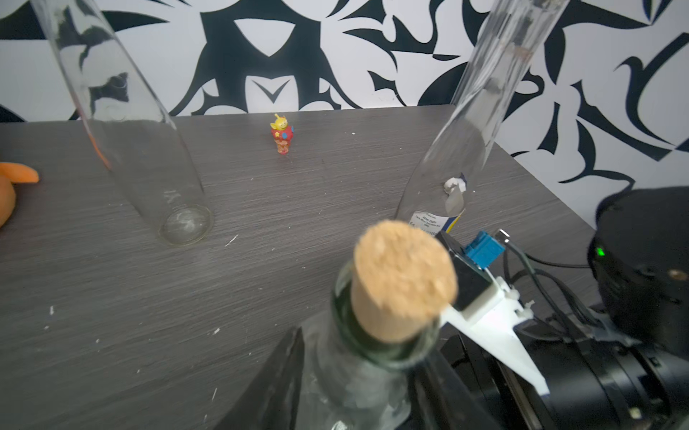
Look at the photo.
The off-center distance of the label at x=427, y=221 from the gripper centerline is 9.1 cm right.
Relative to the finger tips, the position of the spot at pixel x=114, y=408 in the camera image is lower.
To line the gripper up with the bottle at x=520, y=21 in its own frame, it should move 12.3 cm right and 12.1 cm up.
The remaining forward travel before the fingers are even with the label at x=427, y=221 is 18.6 cm.
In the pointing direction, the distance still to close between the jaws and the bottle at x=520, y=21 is 15.0 cm.
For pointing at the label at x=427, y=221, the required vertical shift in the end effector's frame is down.
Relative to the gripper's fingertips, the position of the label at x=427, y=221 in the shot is higher.
